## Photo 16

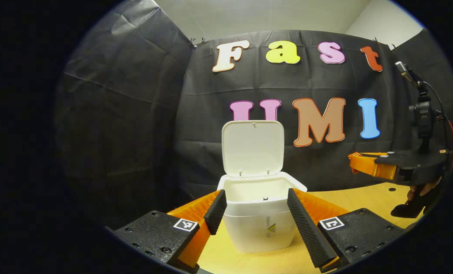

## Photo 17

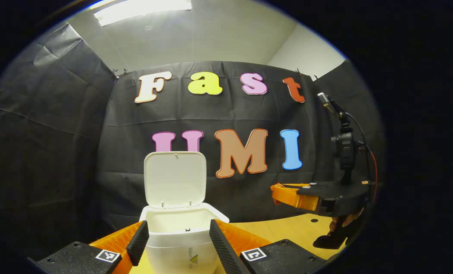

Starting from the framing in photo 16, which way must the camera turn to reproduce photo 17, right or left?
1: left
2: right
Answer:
2
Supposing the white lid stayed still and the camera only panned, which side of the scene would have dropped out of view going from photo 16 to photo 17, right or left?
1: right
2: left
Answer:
2
